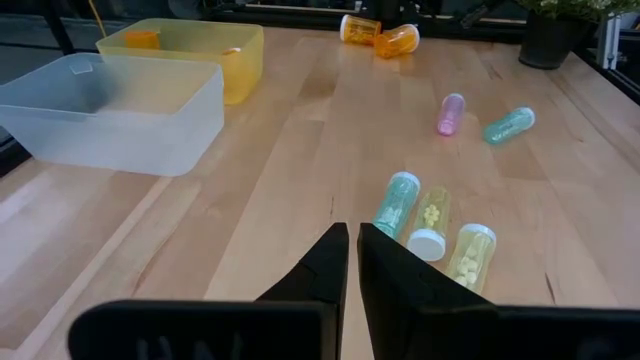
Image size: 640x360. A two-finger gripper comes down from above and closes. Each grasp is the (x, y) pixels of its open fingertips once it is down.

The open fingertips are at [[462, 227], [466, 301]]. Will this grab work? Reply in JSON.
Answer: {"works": true}

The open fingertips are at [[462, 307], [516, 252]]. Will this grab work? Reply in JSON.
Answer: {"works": false, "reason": "slips"}

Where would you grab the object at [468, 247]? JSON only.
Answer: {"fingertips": [[443, 290], [500, 241]]}

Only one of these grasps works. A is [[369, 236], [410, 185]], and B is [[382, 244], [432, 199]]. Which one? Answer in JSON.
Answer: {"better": "A", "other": "slips"}

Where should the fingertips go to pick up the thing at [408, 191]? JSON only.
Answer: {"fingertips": [[376, 200], [419, 213]]}

